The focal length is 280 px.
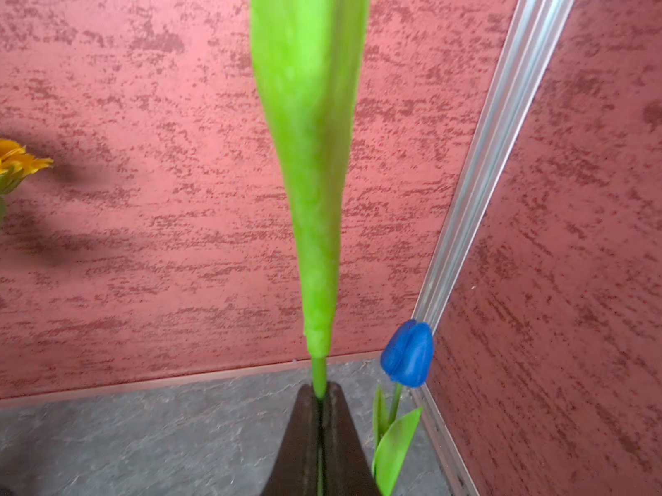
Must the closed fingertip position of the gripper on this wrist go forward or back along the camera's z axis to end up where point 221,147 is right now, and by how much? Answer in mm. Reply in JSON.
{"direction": "forward", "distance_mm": 200}

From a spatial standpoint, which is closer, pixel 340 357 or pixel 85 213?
pixel 85 213

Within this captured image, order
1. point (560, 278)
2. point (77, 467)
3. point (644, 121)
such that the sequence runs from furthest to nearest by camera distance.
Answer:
1. point (77, 467)
2. point (560, 278)
3. point (644, 121)

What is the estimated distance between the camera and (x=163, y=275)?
1.220 ft

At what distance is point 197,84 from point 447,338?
0.497 m

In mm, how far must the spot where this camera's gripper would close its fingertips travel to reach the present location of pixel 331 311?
38

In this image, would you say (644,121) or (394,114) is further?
(394,114)

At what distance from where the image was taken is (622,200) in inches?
9.67

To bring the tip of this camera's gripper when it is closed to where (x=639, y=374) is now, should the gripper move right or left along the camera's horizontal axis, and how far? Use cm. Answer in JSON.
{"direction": "right", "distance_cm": 25.6}

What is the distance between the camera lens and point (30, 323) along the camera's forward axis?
0.368 metres

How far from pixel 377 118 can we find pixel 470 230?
0.671 feet

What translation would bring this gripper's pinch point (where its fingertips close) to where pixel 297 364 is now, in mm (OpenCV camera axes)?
(-60, 153, 423)

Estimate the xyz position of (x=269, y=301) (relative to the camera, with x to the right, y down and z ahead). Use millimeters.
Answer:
(-99, 80, 443)

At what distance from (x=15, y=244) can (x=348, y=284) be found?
1.405ft

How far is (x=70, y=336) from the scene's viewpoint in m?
0.394

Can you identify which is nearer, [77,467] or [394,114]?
[394,114]

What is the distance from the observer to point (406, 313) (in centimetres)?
53.7

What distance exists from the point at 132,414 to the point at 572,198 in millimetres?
630

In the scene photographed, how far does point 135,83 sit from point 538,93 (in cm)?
40.9

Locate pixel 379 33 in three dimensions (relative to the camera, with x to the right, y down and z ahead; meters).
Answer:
(0.047, -0.197, 0.273)

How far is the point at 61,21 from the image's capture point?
0.212m

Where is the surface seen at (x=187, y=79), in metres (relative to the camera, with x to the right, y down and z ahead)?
(-0.137, -0.149, 0.255)

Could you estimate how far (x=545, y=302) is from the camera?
1.045 feet

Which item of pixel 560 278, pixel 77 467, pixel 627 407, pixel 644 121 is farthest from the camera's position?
pixel 77 467

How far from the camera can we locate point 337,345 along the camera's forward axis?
1.783 ft

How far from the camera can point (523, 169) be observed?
332 millimetres

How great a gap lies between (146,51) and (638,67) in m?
0.406
